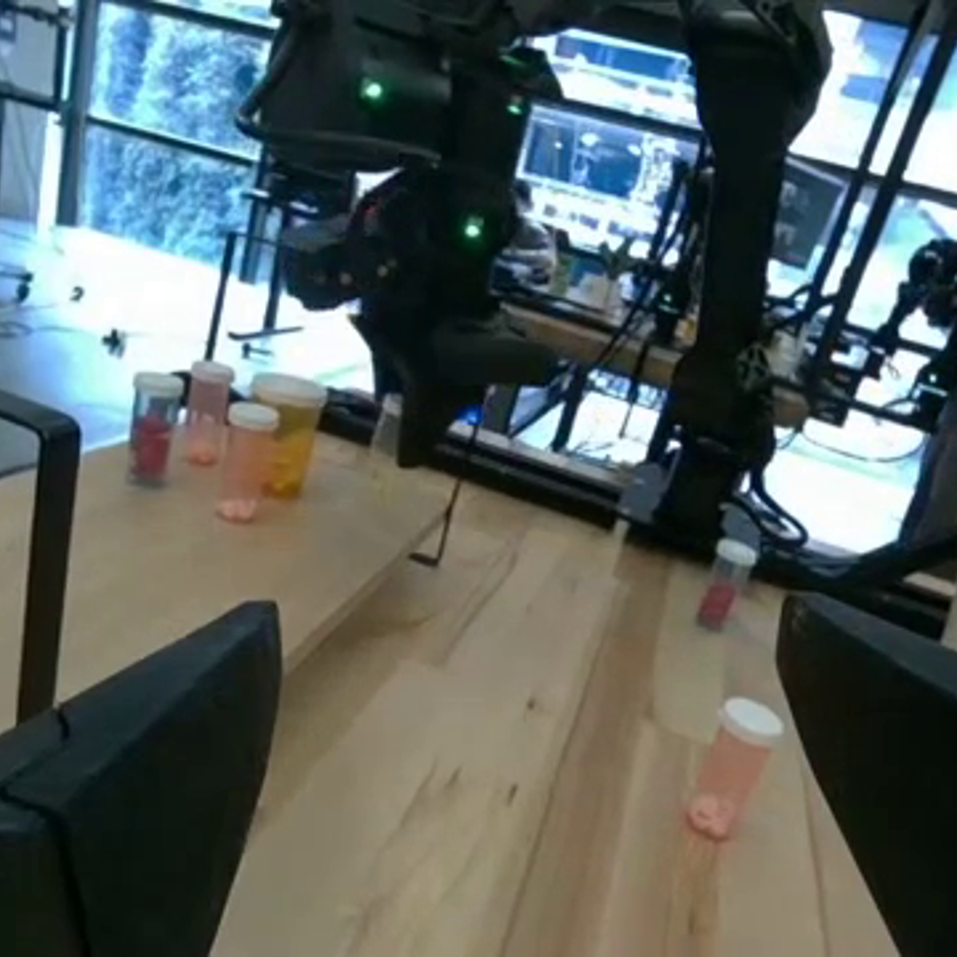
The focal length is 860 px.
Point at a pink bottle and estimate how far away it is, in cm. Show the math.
Location: (750, 729)
Opposite edges: (694, 831), (761, 704)
Size in pixels = √((761 − 694)² + (831 − 704)²) = 144 px
Actual size ≈ 6.7 cm
Depth = focal length × actual size ÷ size in pixels = 860 × 6.7 ÷ 144 = 40.0 cm
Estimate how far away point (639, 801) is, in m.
0.404
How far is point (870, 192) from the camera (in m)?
3.035
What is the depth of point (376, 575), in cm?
46.2
